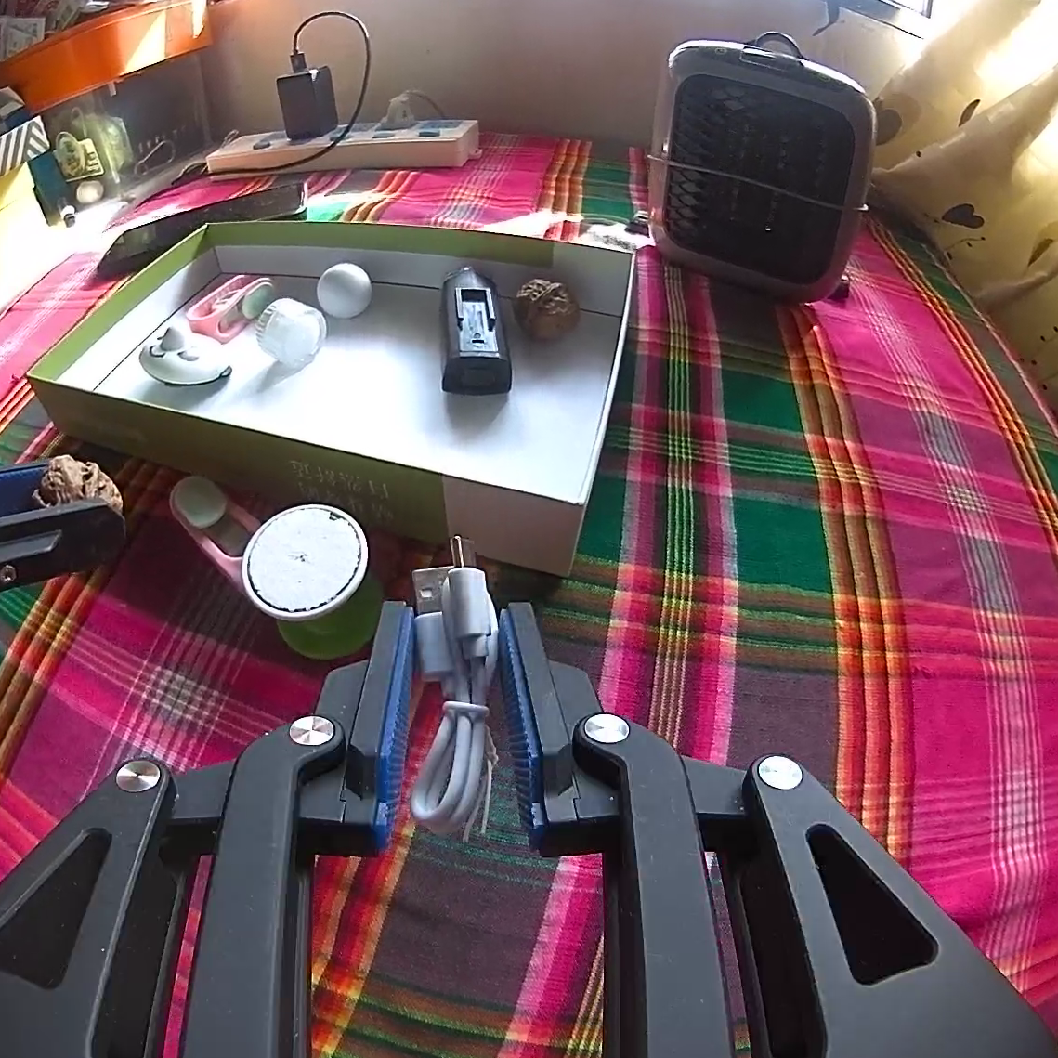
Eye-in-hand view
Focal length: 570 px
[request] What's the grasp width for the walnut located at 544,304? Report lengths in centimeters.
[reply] 2.7 cm
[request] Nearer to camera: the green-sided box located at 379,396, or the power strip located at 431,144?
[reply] the green-sided box
